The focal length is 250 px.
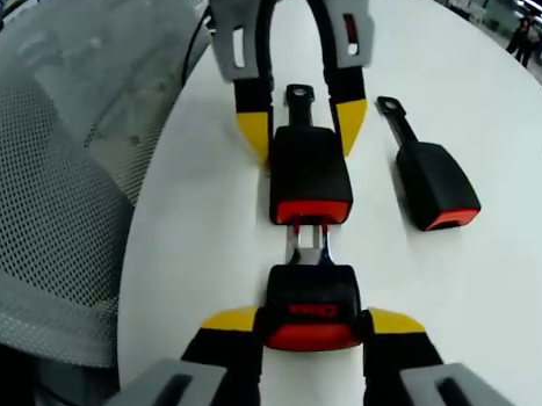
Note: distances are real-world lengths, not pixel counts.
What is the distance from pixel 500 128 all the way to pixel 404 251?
0.944 feet

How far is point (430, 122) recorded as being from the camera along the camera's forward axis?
8.54 inches

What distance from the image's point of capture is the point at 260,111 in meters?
0.149

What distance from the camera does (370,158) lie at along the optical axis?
18.9 centimetres

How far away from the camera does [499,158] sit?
0.195 meters

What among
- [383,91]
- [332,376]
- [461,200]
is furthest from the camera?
[383,91]

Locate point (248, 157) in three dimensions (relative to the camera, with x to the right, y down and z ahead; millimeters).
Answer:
(-18, -36, 190)

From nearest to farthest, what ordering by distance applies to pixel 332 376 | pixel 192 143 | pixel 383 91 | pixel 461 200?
1. pixel 332 376
2. pixel 461 200
3. pixel 192 143
4. pixel 383 91

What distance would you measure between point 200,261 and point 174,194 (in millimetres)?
57

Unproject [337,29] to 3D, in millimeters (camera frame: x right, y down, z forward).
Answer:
(35, -102, 114)

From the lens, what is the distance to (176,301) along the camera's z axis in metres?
0.136

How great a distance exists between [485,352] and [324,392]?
0.126m

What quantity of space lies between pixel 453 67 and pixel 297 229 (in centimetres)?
43.6

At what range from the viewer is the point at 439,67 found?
296 millimetres

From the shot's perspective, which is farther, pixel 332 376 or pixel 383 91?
pixel 383 91

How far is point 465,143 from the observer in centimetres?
20.3

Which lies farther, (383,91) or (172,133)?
(383,91)

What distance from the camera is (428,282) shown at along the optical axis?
5.35 inches

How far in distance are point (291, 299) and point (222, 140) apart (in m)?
0.141

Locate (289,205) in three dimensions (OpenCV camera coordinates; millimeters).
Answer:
(11, 2, 141)

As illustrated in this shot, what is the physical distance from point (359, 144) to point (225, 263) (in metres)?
0.144

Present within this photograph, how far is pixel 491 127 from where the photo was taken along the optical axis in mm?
225
